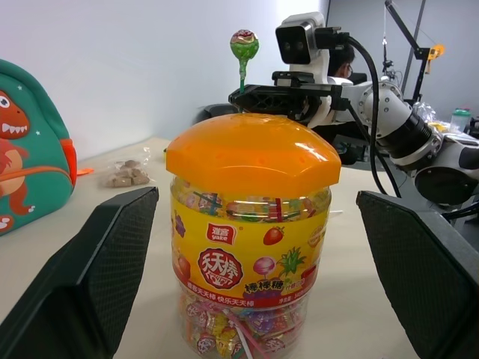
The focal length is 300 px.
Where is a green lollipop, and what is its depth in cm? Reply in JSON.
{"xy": [245, 44], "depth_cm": 24.4}
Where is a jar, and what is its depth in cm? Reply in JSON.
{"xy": [255, 176], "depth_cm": 17.7}
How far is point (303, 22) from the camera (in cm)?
28.8
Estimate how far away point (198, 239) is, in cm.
20.3
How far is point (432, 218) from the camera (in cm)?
7.1
